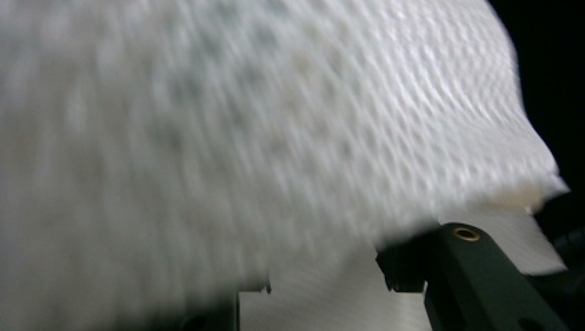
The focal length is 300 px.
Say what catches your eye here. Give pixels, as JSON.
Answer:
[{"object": "blurred cloth", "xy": [264, 138]}]

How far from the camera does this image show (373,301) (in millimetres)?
160

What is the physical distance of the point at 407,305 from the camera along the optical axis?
0.563ft
